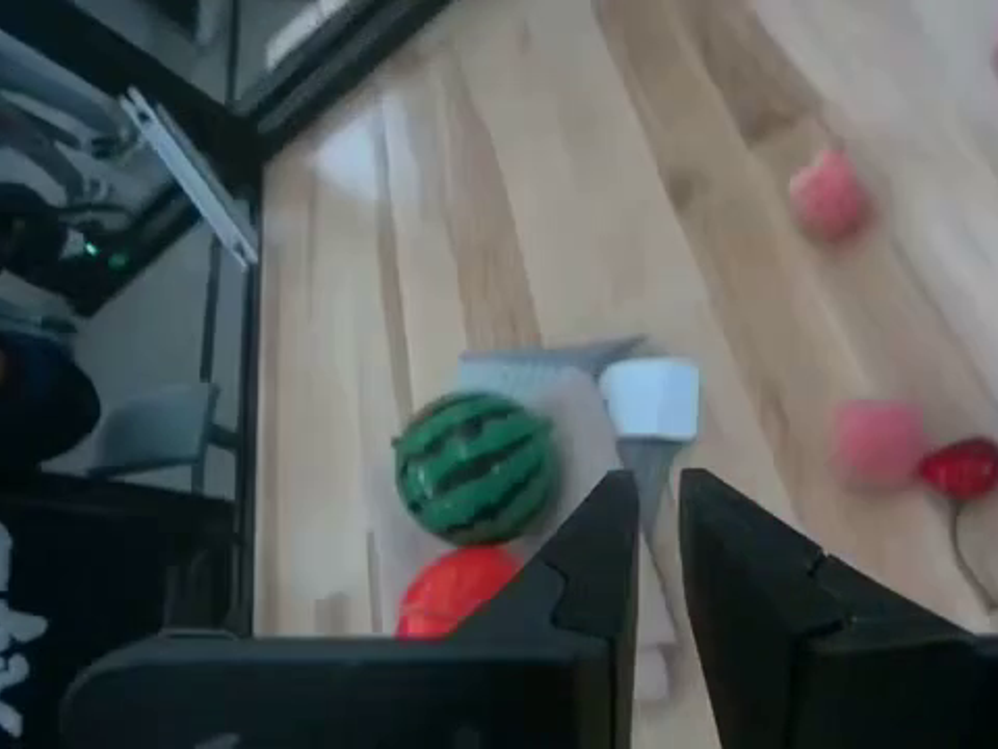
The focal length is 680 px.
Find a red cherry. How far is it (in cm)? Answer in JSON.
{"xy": [961, 469], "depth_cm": 21.1}
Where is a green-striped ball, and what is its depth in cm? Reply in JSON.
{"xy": [477, 454], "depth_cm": 23.9}
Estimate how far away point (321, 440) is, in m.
0.417
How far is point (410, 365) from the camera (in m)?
0.396
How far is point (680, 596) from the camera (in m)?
0.262
